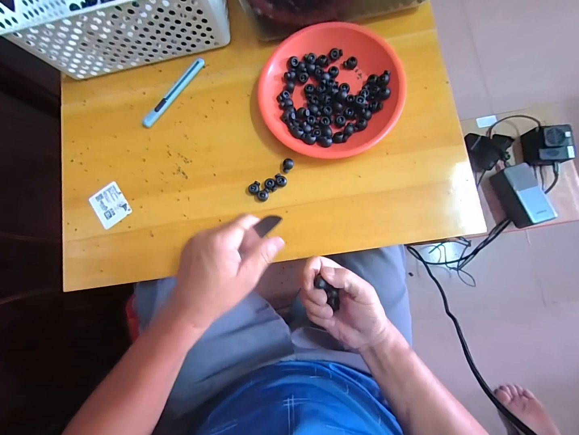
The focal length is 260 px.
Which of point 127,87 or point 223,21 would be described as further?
point 127,87

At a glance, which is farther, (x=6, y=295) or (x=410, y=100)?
(x=6, y=295)

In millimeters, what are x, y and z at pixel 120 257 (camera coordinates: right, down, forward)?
(-249, 59, 389)

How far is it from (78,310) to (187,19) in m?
0.581

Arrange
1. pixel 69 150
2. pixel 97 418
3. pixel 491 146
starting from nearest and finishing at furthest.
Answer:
pixel 97 418 → pixel 69 150 → pixel 491 146

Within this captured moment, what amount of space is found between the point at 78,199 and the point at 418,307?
3.420 feet

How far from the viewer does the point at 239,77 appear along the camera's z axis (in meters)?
0.412

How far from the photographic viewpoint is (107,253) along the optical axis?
39.1 cm

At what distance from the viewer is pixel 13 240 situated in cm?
47.1

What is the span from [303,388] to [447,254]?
663mm

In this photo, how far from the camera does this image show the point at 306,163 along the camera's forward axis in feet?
1.244

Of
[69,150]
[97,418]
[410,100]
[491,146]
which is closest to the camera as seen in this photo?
[97,418]

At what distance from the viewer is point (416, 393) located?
302 millimetres

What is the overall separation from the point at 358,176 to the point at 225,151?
0.650 ft

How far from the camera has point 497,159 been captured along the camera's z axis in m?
0.588

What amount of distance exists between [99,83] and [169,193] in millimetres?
230

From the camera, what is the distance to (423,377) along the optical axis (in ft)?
0.996

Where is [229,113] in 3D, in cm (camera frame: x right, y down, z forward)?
(-9.1, -15.8, 40.2)

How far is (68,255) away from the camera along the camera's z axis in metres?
0.393

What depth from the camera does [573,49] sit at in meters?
1.007

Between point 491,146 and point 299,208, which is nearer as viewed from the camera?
point 299,208

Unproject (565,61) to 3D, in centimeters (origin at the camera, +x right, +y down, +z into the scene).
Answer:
(107.0, -60.4, 102.1)

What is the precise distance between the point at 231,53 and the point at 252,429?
50.5 centimetres
